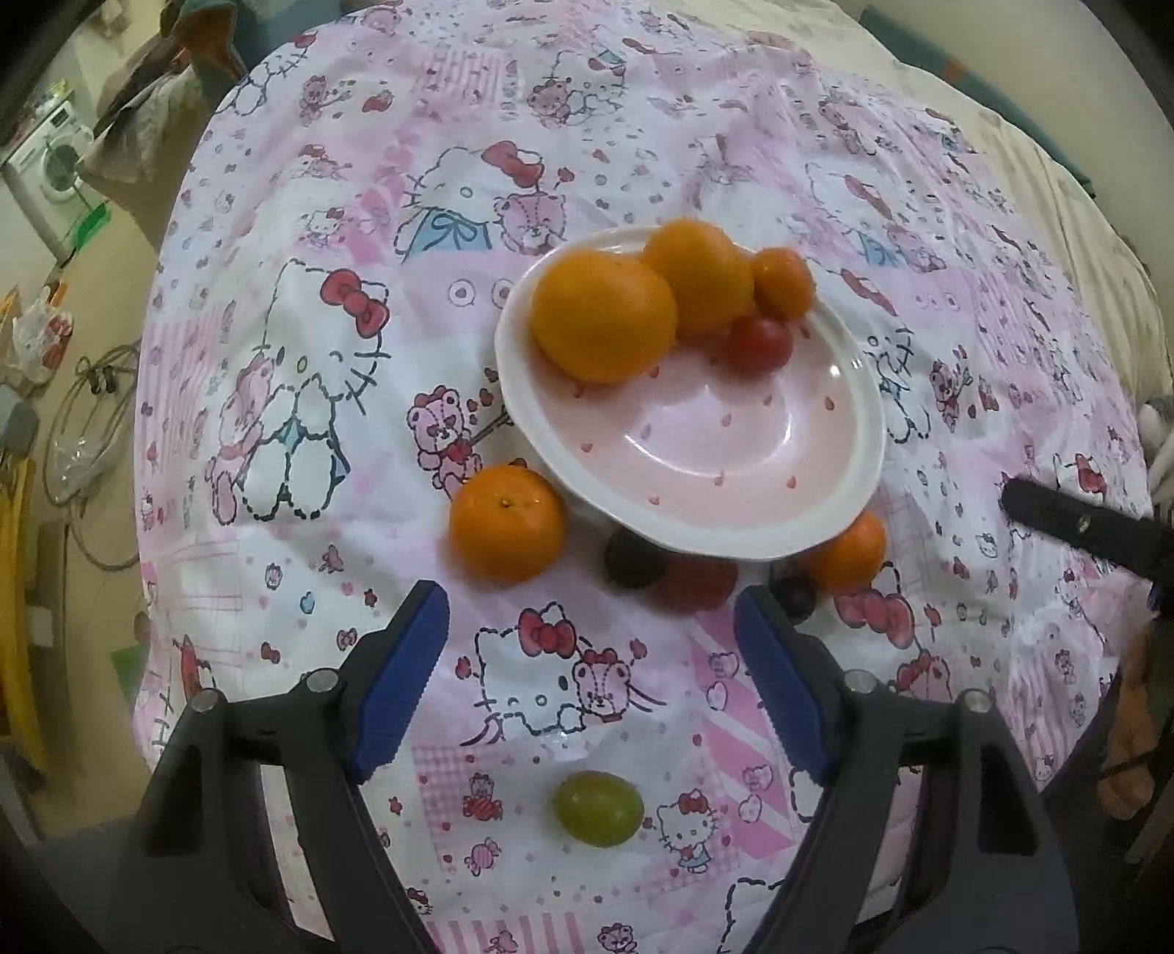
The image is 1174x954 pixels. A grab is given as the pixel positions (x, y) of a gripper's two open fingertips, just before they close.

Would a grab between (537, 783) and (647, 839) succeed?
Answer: Yes

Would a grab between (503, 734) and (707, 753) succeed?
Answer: No

